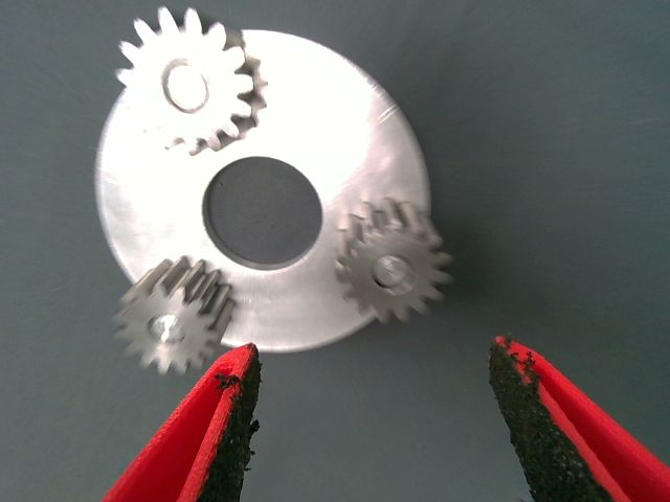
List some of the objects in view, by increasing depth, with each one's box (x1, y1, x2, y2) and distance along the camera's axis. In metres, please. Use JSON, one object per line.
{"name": "metal gear", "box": [117, 7, 254, 154], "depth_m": 0.124}
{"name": "metal gear", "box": [336, 199, 451, 322], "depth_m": 0.144}
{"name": "silver metal disc", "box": [96, 30, 429, 351], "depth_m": 0.152}
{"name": "metal gear", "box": [115, 257, 233, 374], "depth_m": 0.155}

